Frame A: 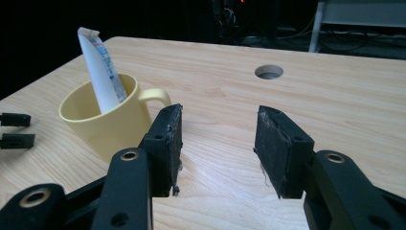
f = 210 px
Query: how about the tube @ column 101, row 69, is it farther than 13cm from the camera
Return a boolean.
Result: true
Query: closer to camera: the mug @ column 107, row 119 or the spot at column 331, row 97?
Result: mug @ column 107, row 119
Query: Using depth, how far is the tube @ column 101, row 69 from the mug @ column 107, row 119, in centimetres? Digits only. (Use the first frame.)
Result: 5.3
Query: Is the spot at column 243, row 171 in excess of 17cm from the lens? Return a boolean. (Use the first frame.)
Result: true
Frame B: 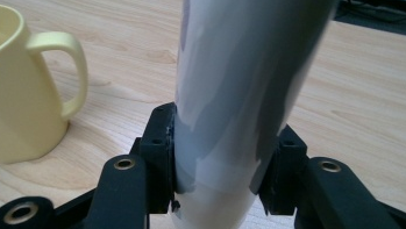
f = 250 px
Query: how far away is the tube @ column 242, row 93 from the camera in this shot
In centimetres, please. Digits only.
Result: 5.5
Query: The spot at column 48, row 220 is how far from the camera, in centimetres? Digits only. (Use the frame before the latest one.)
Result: 4.9
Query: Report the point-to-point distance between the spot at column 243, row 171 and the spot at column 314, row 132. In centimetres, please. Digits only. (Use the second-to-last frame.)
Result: 10.5
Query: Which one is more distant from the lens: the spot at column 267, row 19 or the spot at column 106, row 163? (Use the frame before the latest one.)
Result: spot at column 267, row 19
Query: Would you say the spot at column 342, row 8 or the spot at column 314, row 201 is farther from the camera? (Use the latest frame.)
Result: spot at column 342, row 8
